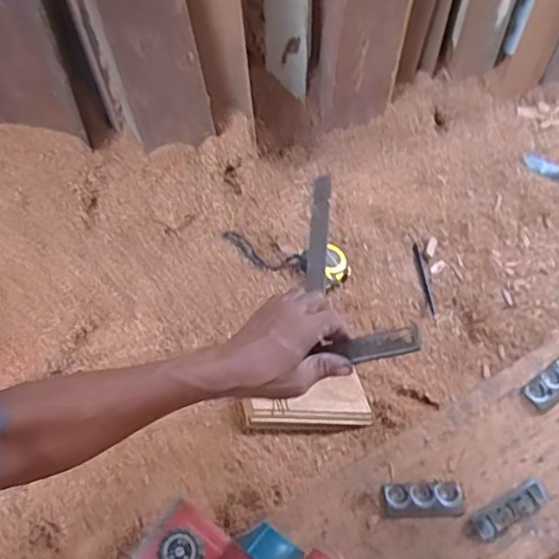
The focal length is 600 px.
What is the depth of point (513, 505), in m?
0.619
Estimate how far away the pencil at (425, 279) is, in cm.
94.5
